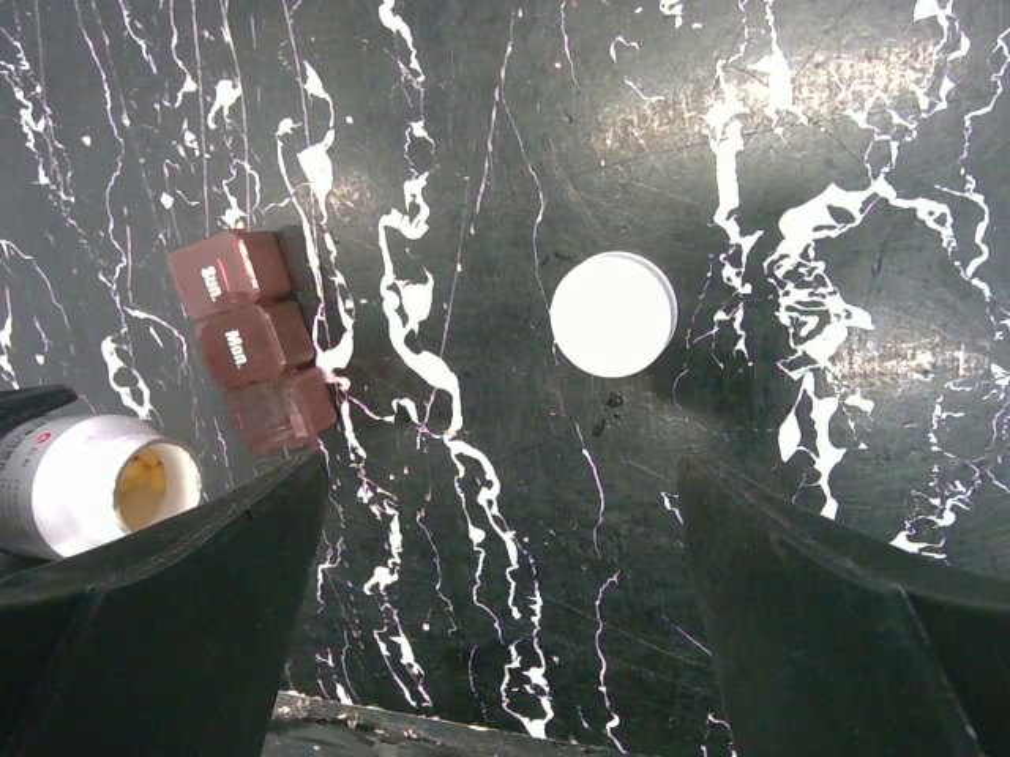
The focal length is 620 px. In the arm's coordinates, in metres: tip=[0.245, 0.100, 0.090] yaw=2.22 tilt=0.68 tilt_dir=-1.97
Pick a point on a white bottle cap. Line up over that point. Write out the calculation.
White bottle cap: pixel (616, 300)
Going straight down, the gripper lands at: (584, 382)
Error right in the image ≈ 0.012 m
Error up in the image ≈ 0.032 m
Image right, in the arm's axes = (cos(yaw), sin(yaw)) = (cos(2.22), sin(2.22)) = (-0.605, 0.797)
Image up, in the arm's axes = (-sin(yaw), cos(yaw)) = (-0.797, -0.605)
Move = error right × image right + error up × image up = 0.012 × (-0.605, 0.797) + 0.032 × (-0.797, -0.605) = (-0.033, -0.010) m
New position = tip + move = (0.245, 0.100) + (-0.033, -0.010) = (0.212, 0.090) m
Length of the move = √((-0.033)² + (-0.010)²) = 0.034 m
Lined up before the move (within 0.02 m)? 0.034 ≥ 0.02, so no
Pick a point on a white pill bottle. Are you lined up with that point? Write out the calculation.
White pill bottle: pixel (86, 480)
Going straight down, the gripper lands at: (584, 382)
Error right in the image ≈ -0.133 m
Error up in the image ≈ -0.021 m
Image right, in the arm's axes = (cos(yaw), sin(yaw)) = (cos(2.22), sin(2.22)) = (-0.605, 0.797)
Image up, in the arm's axes = (-sin(yaw), cos(yaw)) = (-0.797, -0.605)
Move = error right × image right + error up × image up = -0.133 × (-0.605, 0.797) + (-0.021) × (-0.797, -0.605) = (0.097, -0.093) m
New position = tip + move = (0.245, 0.100) + (0.097, -0.093) = (0.342, 0.007) m
Length of the move = √(0.097² + (-0.093)²) = 0.134 m
Lined up (within 0.02 m)? 0.134 ≥ 0.02, so no
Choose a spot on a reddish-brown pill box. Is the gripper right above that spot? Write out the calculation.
Reddish-brown pill box: pixel (232, 268)
Going straight down, the gripper lands at: (584, 382)
Error right in the image ≈ -0.131 m
Error up in the image ≈ 0.036 m
Image right, in the arm's axes = (cos(yaw), sin(yaw)) = (cos(2.22), sin(2.22)) = (-0.605, 0.797)
Image up, in the arm's axes = (-sin(yaw), cos(yaw)) = (-0.797, -0.605)
Move = error right × image right + error up × image up = -0.131 × (-0.605, 0.797) + 0.036 × (-0.797, -0.605) = (0.051, -0.126) m
New position = tip + move = (0.245, 0.100) + (0.051, -0.126) = (0.296, -0.026) m
Length of the move = √(0.051² + (-0.126)²) = 0.136 m
Lined up (within 0.02 m)? 0.136 ≥ 0.02, so no
